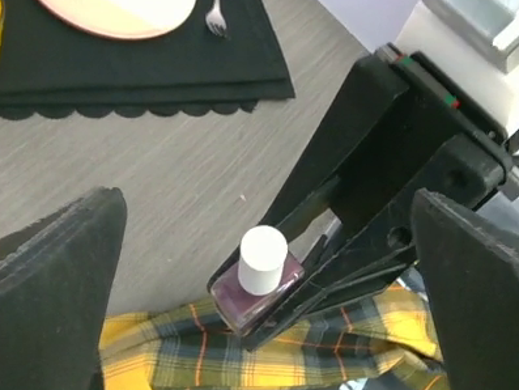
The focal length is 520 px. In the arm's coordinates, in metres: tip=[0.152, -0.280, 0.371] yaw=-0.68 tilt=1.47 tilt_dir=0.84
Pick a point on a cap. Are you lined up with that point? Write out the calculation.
Cap: pixel (263, 259)
Spot straight below the gripper: (72, 374)
Error right in the image ≈ 0.011 m
Error up in the image ≈ -0.008 m, after correcting for the viewing angle (in raw pixels, the point is above the landing spot)
Image right, in the arm's axes = (cos(yaw), sin(yaw)) = (cos(-0.68), sin(-0.68)) = (0.778, -0.629)
Image up, in the arm's axes = (-sin(yaw), cos(yaw)) = (0.629, 0.778)
Move = error right · image right + error up · image up = 0.011 · (0.778, -0.629) + (-0.008) · (0.629, 0.778) = (0.004, -0.013) m
New position = tip + move = (0.152, -0.280) + (0.004, -0.013) = (0.156, -0.293) m
Length of the move = √(0.004² + (-0.013)²) = 0.014 m
Lined up (within 0.02 m)? 0.014 < 0.02, so yes
